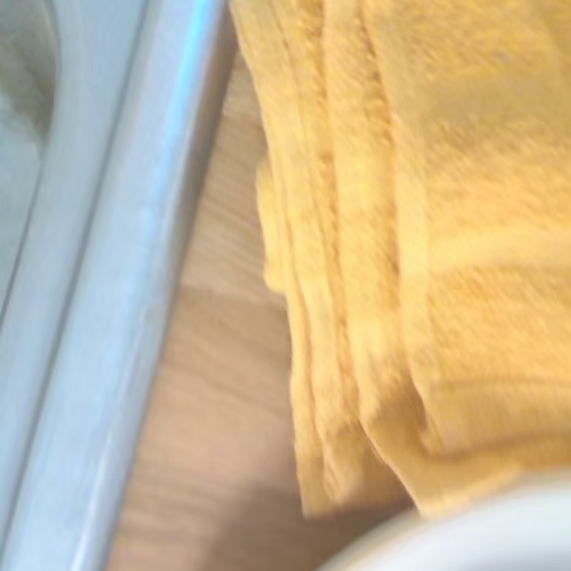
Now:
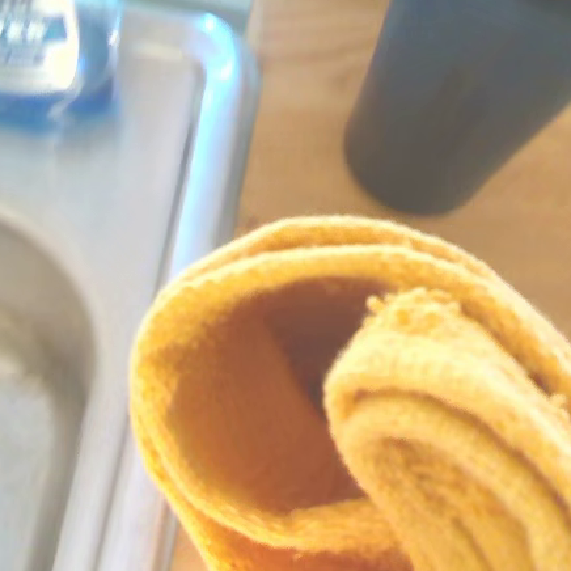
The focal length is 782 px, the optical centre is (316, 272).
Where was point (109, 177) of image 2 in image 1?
out of view
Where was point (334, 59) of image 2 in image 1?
out of view
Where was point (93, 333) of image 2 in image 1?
[62, 31]
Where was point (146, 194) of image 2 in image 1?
out of view
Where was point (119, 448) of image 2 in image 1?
[92, 203]
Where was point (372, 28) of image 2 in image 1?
out of view
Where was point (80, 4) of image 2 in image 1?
out of view
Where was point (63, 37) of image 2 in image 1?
out of view
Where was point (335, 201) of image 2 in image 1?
out of view
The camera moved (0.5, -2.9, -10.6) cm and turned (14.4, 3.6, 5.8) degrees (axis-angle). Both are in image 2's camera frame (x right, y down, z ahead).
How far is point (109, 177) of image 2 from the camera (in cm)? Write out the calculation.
In image 1: out of view, so can't triangulate
Depth by eye ~ 35.8 cm
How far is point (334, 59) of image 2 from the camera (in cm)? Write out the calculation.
In image 1: out of view, so can't triangulate
Depth by eye ~ 39.9 cm
